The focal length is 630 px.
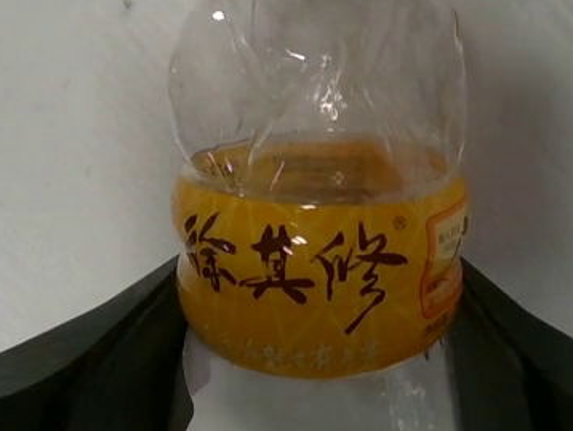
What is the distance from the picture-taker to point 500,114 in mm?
134

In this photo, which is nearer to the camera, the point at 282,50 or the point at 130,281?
the point at 282,50

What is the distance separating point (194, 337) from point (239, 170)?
3.5 centimetres

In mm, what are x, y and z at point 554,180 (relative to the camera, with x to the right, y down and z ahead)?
(61, -8, 136)

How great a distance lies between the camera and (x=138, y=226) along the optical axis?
17.6 cm

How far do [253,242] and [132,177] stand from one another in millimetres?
81

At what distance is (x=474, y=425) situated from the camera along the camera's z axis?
0.12 meters

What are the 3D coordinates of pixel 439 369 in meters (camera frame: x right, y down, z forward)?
(0.031, 0.031, 0.125)

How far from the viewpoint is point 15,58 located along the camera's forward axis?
16.7 centimetres

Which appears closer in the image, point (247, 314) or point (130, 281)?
point (247, 314)

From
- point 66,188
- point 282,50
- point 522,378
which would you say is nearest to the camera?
point 522,378

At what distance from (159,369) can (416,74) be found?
0.07 m

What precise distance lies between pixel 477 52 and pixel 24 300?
151 millimetres

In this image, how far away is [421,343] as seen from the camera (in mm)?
106

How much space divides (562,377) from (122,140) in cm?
12.5

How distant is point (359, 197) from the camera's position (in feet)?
0.32

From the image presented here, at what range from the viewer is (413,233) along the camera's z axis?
0.324 feet

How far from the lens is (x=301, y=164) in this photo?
0.10m

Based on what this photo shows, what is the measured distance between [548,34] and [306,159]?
0.208 feet

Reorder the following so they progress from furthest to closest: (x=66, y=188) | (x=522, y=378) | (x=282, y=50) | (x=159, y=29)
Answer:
(x=66, y=188) > (x=159, y=29) > (x=282, y=50) > (x=522, y=378)

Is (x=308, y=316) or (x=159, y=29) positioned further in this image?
(x=159, y=29)

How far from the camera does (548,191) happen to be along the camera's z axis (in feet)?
0.45

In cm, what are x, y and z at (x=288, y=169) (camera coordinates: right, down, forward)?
(0.1, -0.8, 10.2)
